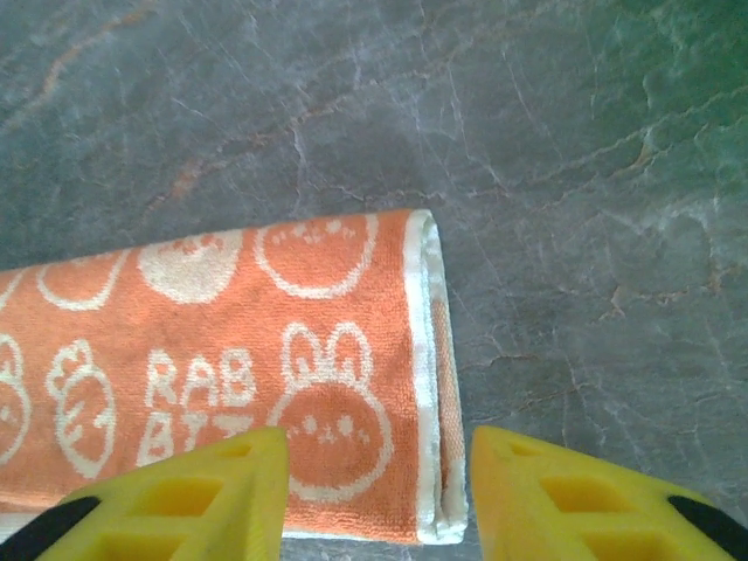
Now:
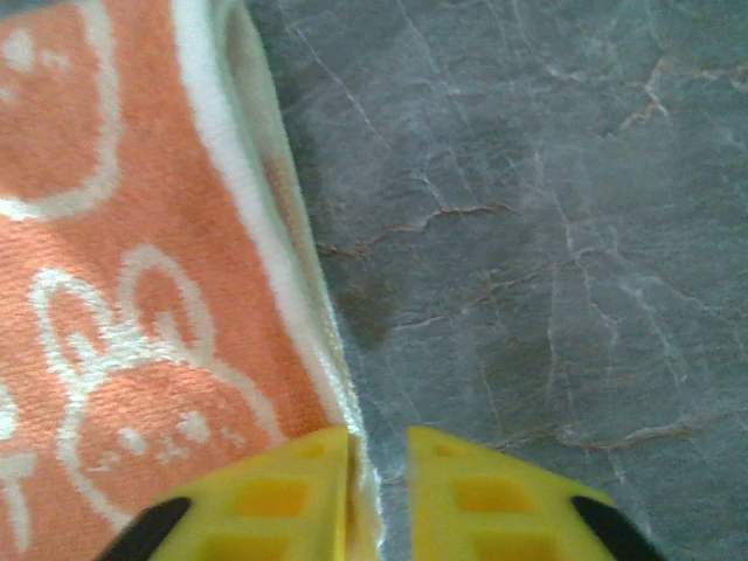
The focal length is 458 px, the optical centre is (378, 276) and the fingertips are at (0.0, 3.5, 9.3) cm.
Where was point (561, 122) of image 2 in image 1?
[566, 314]
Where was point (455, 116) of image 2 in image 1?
[509, 306]
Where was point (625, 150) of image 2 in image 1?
[602, 331]
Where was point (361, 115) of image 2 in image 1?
[460, 302]
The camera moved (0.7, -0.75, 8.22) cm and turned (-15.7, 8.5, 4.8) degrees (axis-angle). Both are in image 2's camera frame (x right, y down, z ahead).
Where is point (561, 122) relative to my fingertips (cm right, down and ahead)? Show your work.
Match in image 1: (566, 314)
Lens distortion: small
Without the rotation = (566, 314) rotated by (15.7, -8.5, -4.8) degrees = (490, 176)
Parallax in x = 490 - 561 = -71 px
Pixels from centre = 490 - 378 = 112 px
Depth = (focal length * move right - pixels from centre * move ahead) / parallax = (458 * 0.7 - 112 * 8.22) / (-71) = (320.6 - 920.64) / (-71) = -600.04 / (-71) = 8.5 cm
Right of the camera = (x - centre x) * depth / focal length = (561 - 378) * 8.5 / 458 = 3.4 cm
Down from the camera = (y - centre y) * depth / focal length = (122 - 276) * 8.5 / 458 = -2.9 cm
From the fingertips = (right, down, depth) - fingertips = (3.4, -2.9, 8.5) - (0.0, 3.5, 9.3) = (3.4, -6.4, -0.8) cm
Between the fingers? no
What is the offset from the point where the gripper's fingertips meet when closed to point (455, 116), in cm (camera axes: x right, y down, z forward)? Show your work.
Match in image 1: (509, 306)
Lens distortion: small
Without the rotation = (509, 306) rotated by (15.7, -8.5, -4.8) degrees = (437, 172)
Parallax in y = 172 - 116 = 56 px
Pixels from centre = 172 - 276 = -104 px
Depth = (focal length * move down - pixels from centre * move ahead) / parallax = (458 * (-0.75) - (-104) * 8.22) / 56 = (-343.5 - (-854.88)) / 56 = 511.38 / 56 = 9.1 cm
Right of the camera = (x - centre x) * depth / focal length = (455 - 378) * 9.1 / 458 = 1.5 cm
Down from the camera = (y - centre y) * depth / focal length = (116 - 276) * 9.1 / 458 = -3.2 cm
From the fingertips = (right, down, depth) - fingertips = (1.5, -3.2, 9.1) - (0.0, 3.5, 9.3) = (1.5, -6.7, -0.2) cm
Between the fingers? no
